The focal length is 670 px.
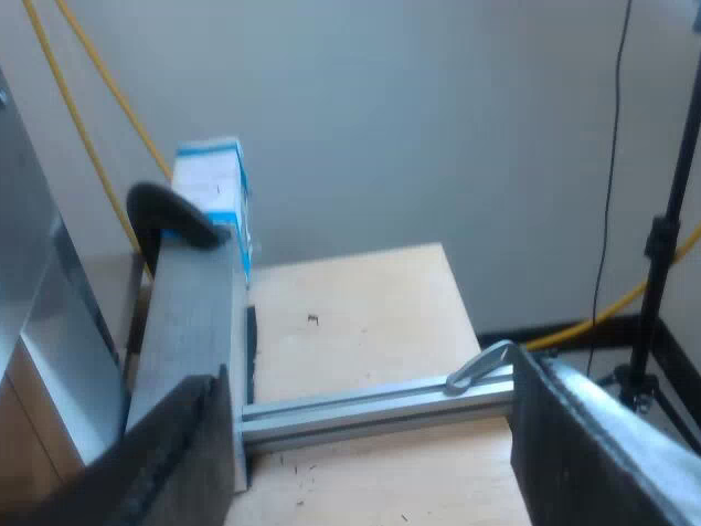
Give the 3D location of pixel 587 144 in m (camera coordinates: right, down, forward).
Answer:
(0.471, -0.236, 1.346)

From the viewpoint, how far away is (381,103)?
4.132 ft

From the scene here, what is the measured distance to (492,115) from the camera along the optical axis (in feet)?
4.240

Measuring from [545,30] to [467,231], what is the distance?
428mm

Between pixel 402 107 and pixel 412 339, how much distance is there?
2.292 feet

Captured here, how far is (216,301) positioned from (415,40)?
2.515ft

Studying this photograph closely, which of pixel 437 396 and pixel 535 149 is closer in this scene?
pixel 437 396

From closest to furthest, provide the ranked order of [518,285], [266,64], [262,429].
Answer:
[262,429] → [266,64] → [518,285]

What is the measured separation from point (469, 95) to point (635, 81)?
313 mm

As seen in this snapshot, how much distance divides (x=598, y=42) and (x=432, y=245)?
0.664 meters

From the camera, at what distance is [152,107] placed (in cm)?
122.7

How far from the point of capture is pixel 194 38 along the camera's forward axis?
116.4 cm

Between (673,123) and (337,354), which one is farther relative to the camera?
(673,123)

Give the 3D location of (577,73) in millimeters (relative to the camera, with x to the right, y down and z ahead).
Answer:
(421, -350, 1258)

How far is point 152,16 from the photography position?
1.137m

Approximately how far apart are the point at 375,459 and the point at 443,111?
0.864 meters

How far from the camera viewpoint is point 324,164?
132.3cm

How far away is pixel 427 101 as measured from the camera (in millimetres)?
1263

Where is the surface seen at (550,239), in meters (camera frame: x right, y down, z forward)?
(0.437, -0.052, 1.473)

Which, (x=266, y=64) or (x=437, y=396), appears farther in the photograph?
(x=266, y=64)

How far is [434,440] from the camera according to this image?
56.6 centimetres

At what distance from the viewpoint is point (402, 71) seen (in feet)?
4.023

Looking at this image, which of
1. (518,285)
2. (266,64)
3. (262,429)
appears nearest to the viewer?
(262,429)
